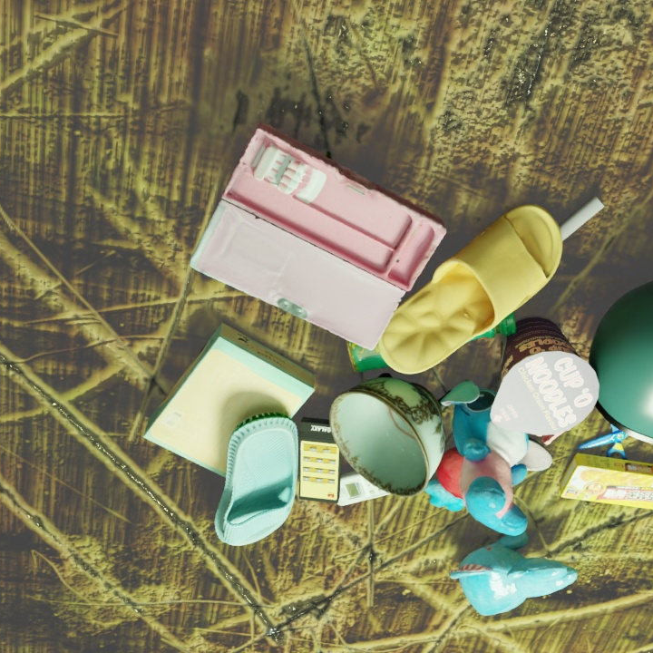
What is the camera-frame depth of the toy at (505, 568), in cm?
123.9
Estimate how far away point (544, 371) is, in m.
0.986
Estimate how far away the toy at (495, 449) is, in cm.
108.1
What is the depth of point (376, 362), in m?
1.006
